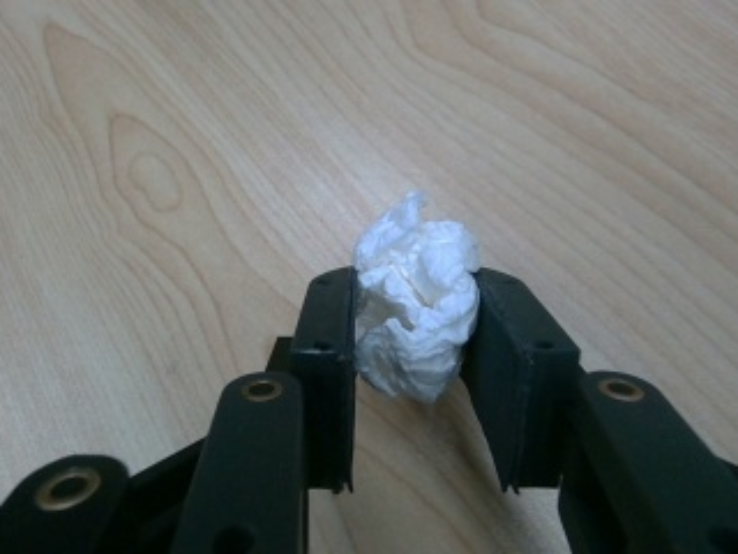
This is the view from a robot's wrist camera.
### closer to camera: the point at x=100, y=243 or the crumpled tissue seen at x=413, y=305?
The crumpled tissue seen at x=413, y=305.

